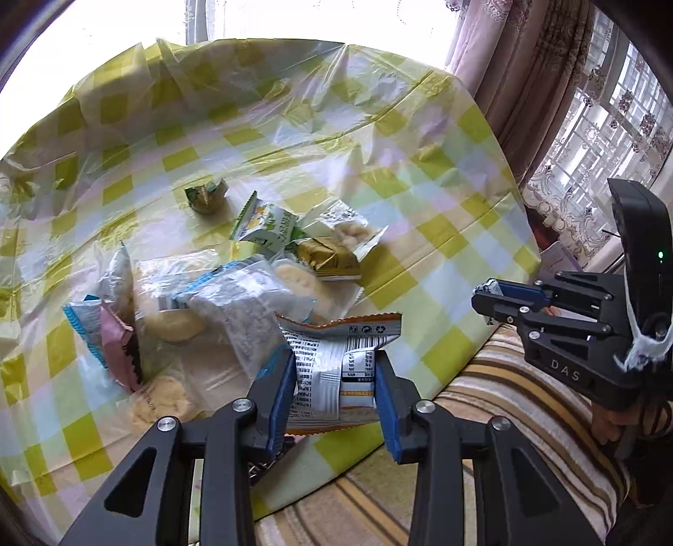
- For this image, determine the depth of point (x=157, y=152). I need it in millimetres.
- 320 millimeters
- Need depth of point (x=521, y=132) from the camera. I need it in millimetres.
- 1021 millimeters
- Does point (x=263, y=74) appear closer to the camera than point (x=274, y=439) in this picture?
- nope
- depth of point (x=437, y=432)
I need it in millimetres.
- 63 millimeters
